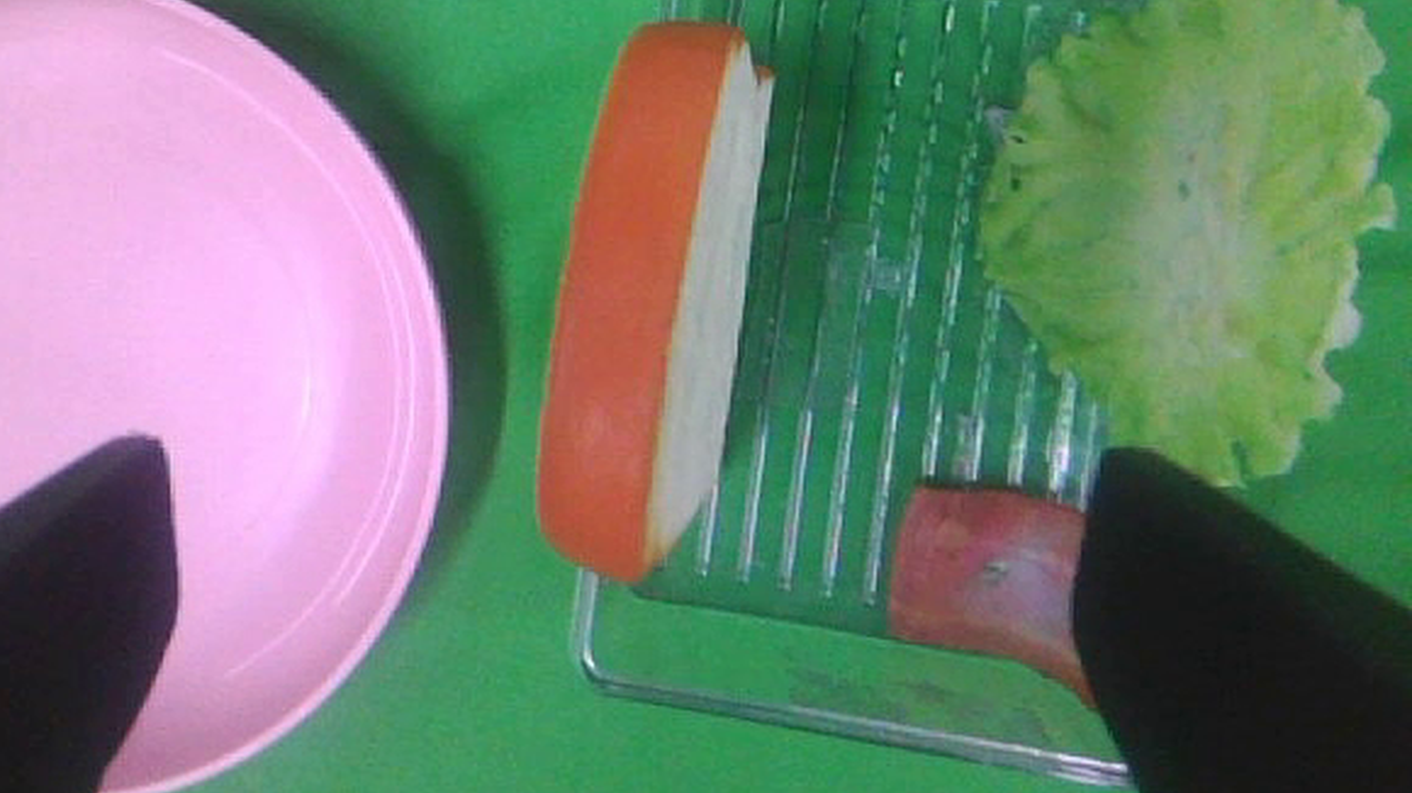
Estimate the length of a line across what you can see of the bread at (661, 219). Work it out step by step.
Actual size ≈ 9.6 cm
Opposite edges: (613, 577), (688, 23)
Apparent size = √((688 − 613)² + (577 − 23)²) = 559 px
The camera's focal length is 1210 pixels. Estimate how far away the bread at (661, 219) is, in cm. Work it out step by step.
Depth = focal length × actual size ÷ apparent size = 1210 × 9.6 ÷ 559 = 20.8 cm
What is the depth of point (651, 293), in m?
0.19
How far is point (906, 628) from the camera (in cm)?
31.9
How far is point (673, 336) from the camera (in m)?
0.19
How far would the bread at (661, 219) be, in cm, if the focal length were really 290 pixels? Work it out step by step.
Depth = focal length × actual size ÷ apparent size = 290 × 9.6 ÷ 559 = 5.0 cm
